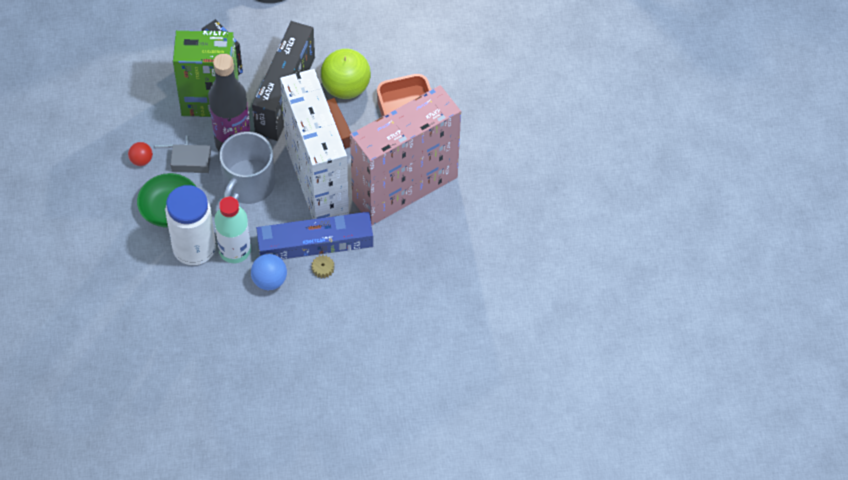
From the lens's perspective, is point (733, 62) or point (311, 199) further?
point (733, 62)

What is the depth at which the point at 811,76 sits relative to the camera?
3.523 m

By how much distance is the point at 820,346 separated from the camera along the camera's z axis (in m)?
3.273

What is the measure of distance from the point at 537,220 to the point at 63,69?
837 mm

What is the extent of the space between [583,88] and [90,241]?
854 millimetres

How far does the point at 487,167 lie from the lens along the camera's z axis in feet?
11.239

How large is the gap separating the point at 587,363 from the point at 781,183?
18.33 inches

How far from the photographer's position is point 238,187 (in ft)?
10.972

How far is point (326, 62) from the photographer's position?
3.444m

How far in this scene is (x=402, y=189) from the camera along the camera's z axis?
3331mm

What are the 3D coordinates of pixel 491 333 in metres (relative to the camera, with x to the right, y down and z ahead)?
(0.106, 0.146, 3.276)

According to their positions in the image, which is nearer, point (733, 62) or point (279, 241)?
point (279, 241)

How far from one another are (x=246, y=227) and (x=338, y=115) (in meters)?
0.282

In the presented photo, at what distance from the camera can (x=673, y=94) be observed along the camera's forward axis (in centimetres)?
350.1

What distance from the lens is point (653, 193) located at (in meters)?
3.406

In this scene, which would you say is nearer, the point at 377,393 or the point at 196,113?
the point at 377,393

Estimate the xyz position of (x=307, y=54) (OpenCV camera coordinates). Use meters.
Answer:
(-0.193, -0.307, 3.464)
